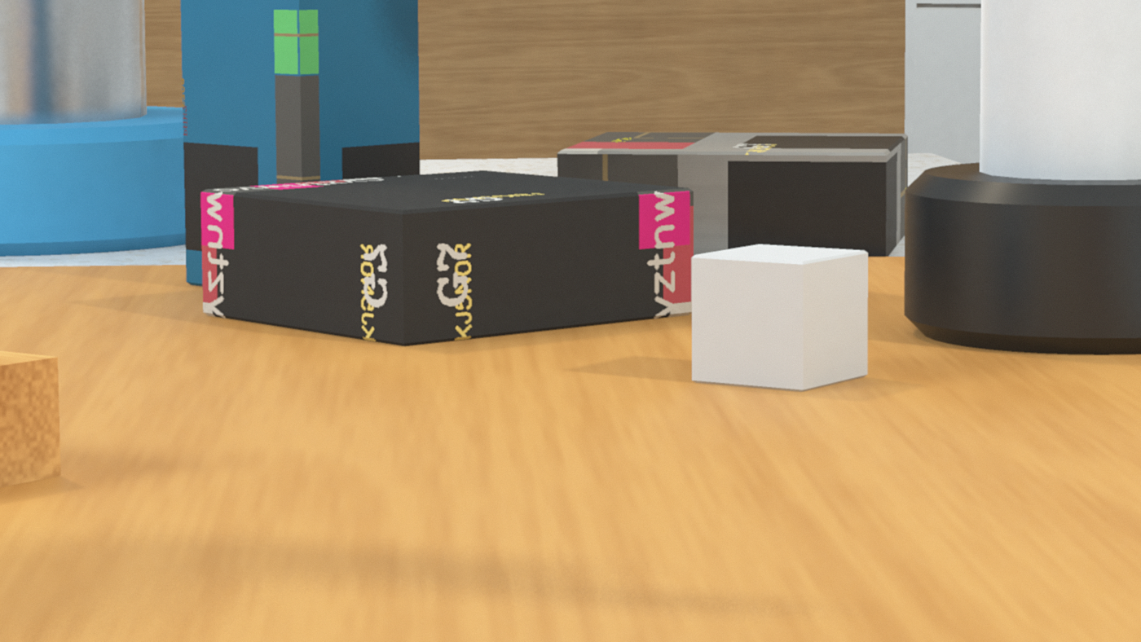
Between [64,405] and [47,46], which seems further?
[47,46]

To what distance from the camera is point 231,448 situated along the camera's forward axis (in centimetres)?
56.2

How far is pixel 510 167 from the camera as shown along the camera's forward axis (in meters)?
1.220

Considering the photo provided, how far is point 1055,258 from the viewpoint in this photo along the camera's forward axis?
2.196 feet

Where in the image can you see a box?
[765,184]

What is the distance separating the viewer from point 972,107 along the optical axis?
175.8cm

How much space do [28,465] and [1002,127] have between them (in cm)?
25.0

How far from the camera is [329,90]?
2.566ft

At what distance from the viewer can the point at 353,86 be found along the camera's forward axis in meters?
0.787

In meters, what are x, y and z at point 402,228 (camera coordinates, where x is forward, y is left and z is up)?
(0.690, 0.035, 0.019)

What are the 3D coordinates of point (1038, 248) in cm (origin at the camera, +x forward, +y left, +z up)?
(67.0, -9.6, 1.5)

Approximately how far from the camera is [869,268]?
84.2 cm

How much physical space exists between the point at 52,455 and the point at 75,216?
38.1 cm

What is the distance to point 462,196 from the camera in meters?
0.722

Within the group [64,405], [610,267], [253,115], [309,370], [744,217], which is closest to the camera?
[64,405]

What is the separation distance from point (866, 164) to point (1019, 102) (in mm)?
187

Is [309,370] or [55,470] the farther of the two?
[309,370]

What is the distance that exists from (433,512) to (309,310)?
0.224 m
